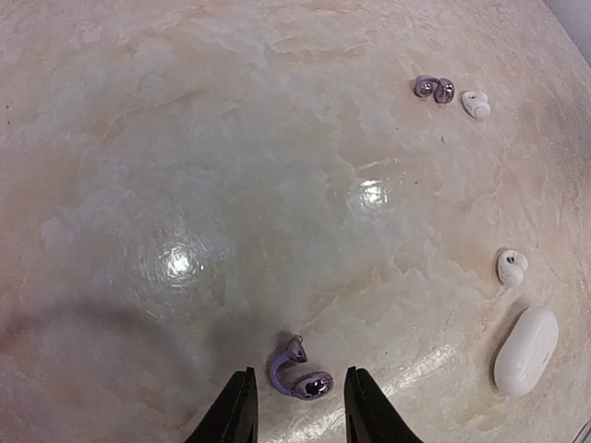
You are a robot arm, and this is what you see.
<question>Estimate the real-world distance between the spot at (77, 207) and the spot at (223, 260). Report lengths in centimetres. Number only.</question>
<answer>7.8</answer>
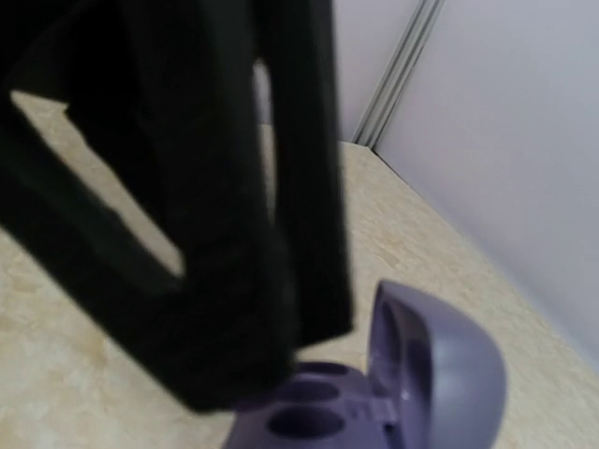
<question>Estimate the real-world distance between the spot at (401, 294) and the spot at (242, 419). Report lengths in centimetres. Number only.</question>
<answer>3.9</answer>
